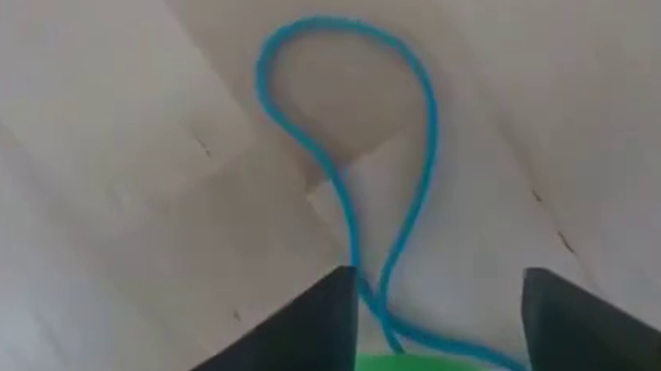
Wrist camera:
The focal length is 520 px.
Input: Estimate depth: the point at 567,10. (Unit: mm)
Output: 103
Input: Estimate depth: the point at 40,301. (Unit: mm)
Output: 132
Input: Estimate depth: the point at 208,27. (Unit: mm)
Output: 112
